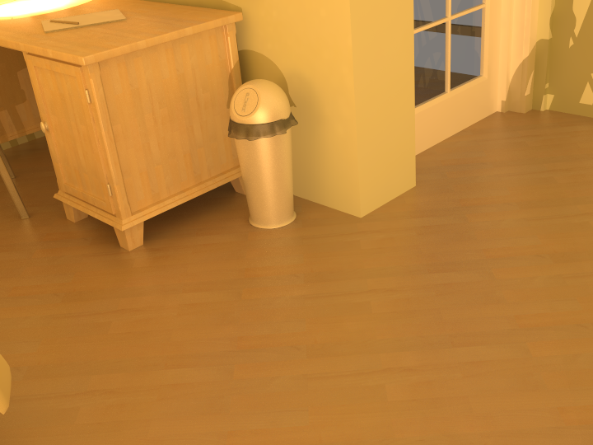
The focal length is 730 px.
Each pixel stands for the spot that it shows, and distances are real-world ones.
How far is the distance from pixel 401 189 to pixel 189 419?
4.56 feet

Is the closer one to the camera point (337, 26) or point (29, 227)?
point (337, 26)

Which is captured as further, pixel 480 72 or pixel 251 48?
pixel 480 72

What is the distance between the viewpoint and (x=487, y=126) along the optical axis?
344 cm

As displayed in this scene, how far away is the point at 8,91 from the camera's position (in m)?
3.52

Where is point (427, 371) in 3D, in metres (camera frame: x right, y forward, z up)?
(0.35, 1.92, -0.39)

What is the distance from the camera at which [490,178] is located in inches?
115

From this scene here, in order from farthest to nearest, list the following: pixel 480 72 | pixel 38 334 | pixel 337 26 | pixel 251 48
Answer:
pixel 480 72 → pixel 251 48 → pixel 337 26 → pixel 38 334

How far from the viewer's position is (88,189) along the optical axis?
8.85 feet

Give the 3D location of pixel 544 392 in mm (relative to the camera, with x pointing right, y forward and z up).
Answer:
(615, 1804, -422)

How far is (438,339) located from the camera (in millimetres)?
2030

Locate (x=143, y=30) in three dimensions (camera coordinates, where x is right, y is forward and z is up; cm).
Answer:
(-53, 257, 67)

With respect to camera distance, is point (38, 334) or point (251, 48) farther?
point (251, 48)

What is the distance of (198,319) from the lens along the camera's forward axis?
7.30ft

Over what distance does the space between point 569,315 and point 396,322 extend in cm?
49

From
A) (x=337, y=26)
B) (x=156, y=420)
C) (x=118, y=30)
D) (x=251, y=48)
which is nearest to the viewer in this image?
(x=156, y=420)

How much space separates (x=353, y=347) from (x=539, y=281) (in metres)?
0.65

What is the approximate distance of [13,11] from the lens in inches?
124

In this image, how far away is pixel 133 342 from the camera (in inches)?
84.6

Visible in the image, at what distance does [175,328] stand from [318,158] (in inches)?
36.1

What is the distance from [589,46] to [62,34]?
2.26 m

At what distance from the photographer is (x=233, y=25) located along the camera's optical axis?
272cm

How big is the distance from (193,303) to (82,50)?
0.89 meters
